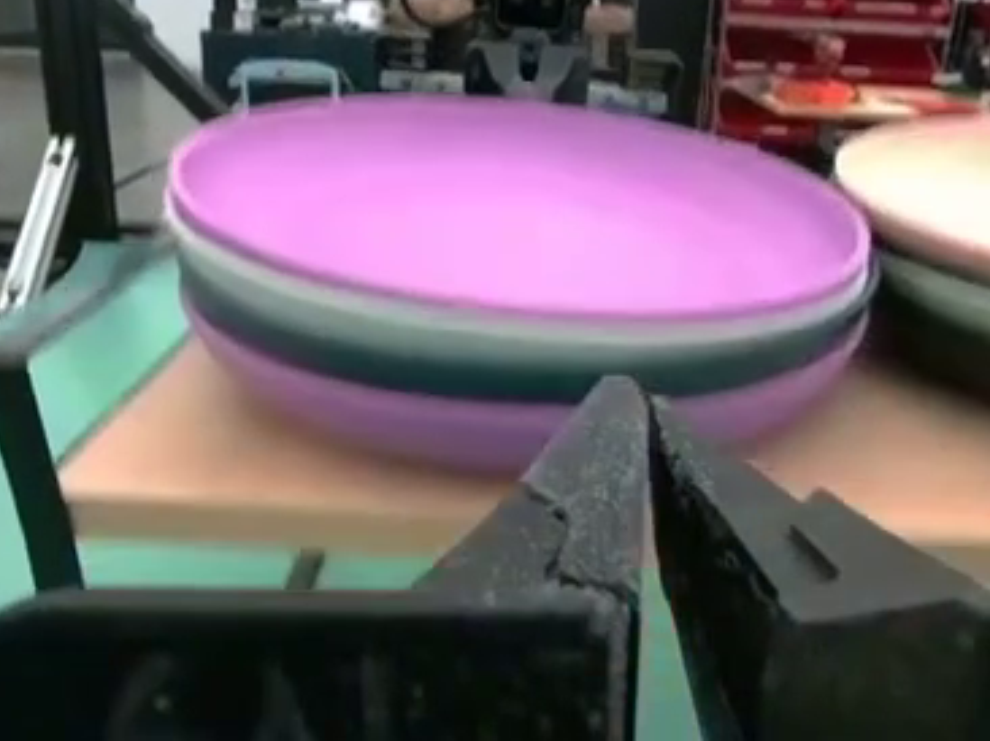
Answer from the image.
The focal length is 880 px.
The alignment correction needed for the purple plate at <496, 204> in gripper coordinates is 1.1 inches to the left and 1.2 inches down.
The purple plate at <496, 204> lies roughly 7.6 inches from the fingertips.
